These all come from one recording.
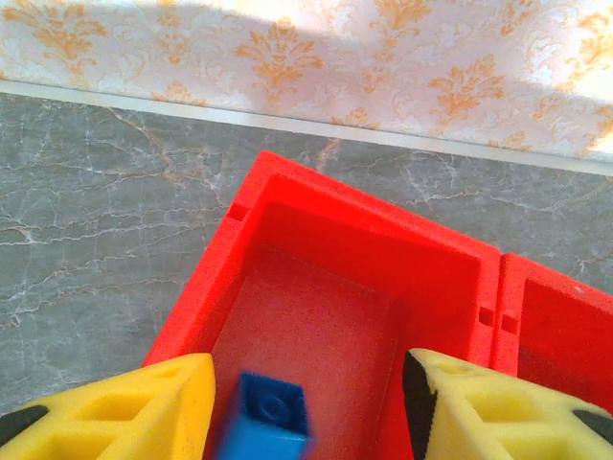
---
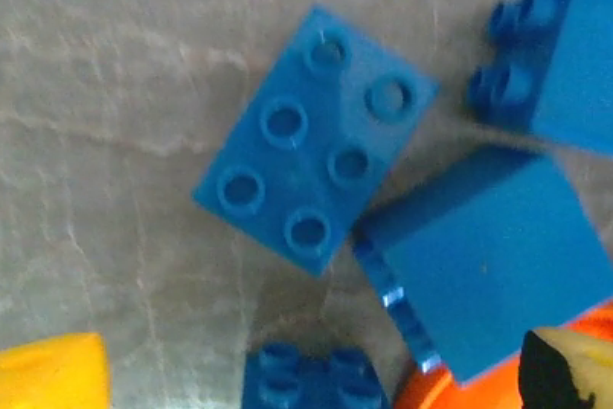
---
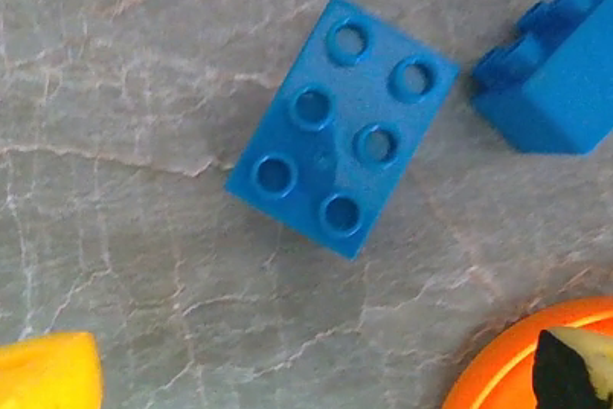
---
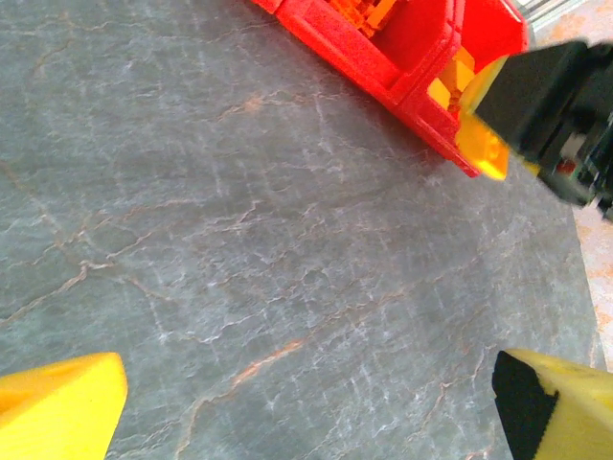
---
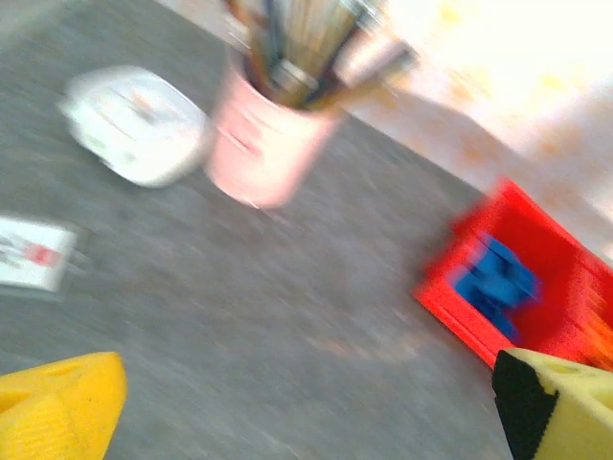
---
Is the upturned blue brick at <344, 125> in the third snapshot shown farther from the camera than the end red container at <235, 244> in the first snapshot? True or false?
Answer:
False
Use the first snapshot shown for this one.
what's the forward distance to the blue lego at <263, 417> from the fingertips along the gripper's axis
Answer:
Roughly 3.7 centimetres
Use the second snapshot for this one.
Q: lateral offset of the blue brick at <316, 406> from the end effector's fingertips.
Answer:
0.2 centimetres to the right
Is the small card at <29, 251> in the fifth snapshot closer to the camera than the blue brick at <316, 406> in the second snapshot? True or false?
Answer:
False
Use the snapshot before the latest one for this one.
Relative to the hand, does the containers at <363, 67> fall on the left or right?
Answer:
Right
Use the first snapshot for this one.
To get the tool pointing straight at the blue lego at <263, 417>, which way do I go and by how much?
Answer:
1.7 centimetres to the left / 6.5 centimetres down
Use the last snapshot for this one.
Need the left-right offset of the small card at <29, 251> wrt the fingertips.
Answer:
18.5 centimetres to the left
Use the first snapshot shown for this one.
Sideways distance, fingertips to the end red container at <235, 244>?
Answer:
2.9 centimetres to the left
